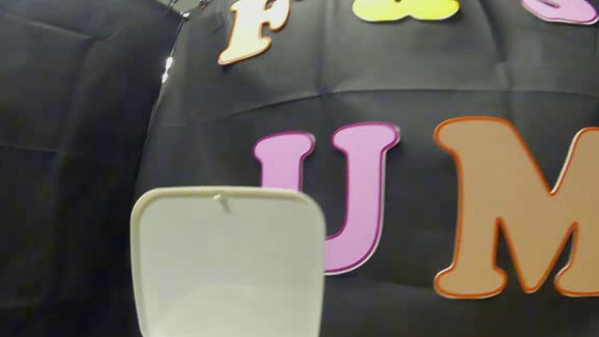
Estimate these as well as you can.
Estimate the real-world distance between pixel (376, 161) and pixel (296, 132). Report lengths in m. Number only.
0.184

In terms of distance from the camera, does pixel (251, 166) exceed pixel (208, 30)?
Nope.

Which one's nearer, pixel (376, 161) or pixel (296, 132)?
pixel (376, 161)

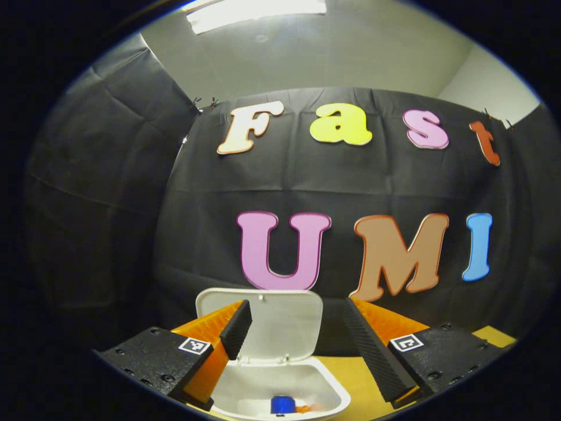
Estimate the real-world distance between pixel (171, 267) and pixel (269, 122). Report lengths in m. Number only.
0.776

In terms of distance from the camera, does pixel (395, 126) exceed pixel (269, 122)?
Nope.

